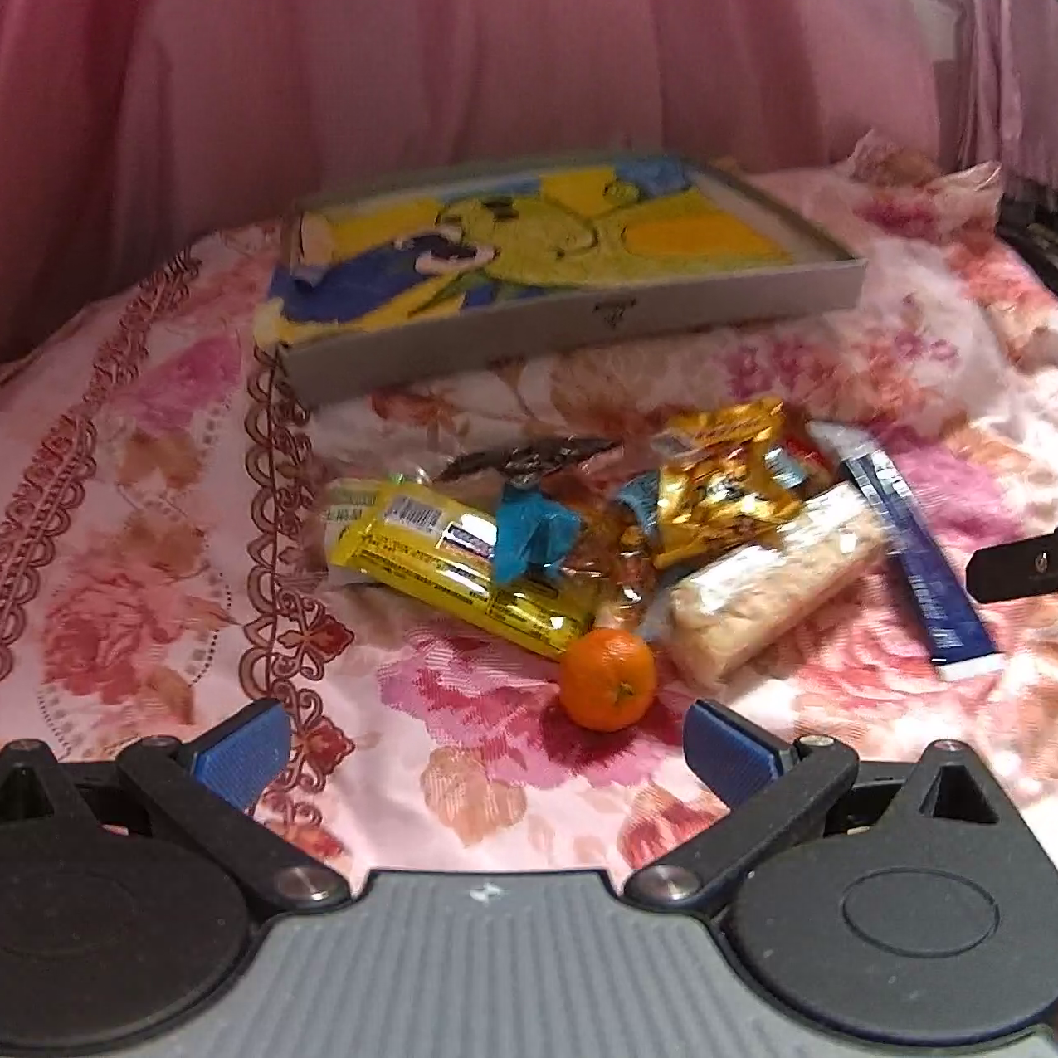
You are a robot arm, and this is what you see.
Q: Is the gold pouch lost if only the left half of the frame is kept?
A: Yes.
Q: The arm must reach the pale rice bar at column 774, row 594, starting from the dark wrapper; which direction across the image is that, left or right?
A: Right.
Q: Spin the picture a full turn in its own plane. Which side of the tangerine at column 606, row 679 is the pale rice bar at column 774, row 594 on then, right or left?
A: Right.
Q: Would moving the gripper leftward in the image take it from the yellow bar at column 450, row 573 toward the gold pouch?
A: No.
